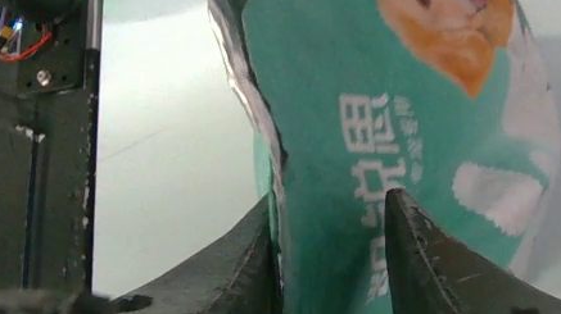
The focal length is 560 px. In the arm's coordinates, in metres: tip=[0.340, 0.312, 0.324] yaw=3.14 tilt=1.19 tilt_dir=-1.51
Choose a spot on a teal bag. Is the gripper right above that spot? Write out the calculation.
Teal bag: pixel (384, 62)
Where the gripper would land: (335, 200)
Error right in the image ≈ 0.013 m
Error up in the image ≈ 0.047 m
Image right, in the arm's axes = (cos(yaw), sin(yaw)) = (cos(3.14), sin(3.14)) = (-1.000, 0.002)
Image up, in the arm's axes = (-sin(yaw), cos(yaw)) = (-0.002, -1.000)
Move = error right × image right + error up × image up = 0.013 × (-1.000, 0.002) + 0.047 × (-0.002, -1.000) = (-0.013, -0.047) m
New position = tip + move = (0.340, 0.312) + (-0.013, -0.047) = (0.327, 0.265) m
Length of the move = √((-0.013)² + (-0.047)²) = 0.049 m
Lined up (within 0.02 m)? 0.049 ≥ 0.02, so no
